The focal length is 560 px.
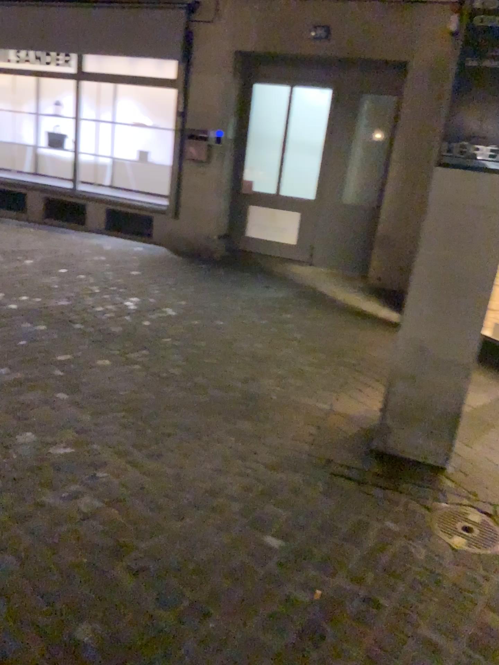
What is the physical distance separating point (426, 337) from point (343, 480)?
75 cm

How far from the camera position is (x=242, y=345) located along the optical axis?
4.10 metres

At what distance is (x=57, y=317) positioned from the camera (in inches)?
170

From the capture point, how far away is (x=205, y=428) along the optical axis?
2820 mm

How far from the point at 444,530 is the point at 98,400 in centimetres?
185

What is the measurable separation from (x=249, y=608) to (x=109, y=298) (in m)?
3.59

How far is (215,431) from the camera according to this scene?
280 cm

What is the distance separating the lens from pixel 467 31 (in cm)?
222

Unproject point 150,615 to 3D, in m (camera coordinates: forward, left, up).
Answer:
(1.69, 0.30, -0.88)

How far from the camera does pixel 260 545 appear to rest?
2008 mm

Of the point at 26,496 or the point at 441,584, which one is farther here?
the point at 26,496

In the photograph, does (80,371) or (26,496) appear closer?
(26,496)

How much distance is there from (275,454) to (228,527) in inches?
23.3

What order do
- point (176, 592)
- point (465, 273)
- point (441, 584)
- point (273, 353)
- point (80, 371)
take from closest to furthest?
point (176, 592) < point (441, 584) < point (465, 273) < point (80, 371) < point (273, 353)

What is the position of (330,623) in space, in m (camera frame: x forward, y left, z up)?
(1.71, -0.25, -0.91)

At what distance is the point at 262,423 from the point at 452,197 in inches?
56.5

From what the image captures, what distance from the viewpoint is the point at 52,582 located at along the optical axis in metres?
1.79

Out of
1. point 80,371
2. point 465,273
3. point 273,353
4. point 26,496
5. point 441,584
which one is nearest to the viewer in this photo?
point 441,584

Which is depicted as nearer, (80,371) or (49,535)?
(49,535)

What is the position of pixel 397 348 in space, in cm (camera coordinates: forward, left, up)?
(259, -69, -11)

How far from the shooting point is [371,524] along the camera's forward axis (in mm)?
2186

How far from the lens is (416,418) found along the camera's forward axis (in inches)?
104

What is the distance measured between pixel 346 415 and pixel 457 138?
1532 mm
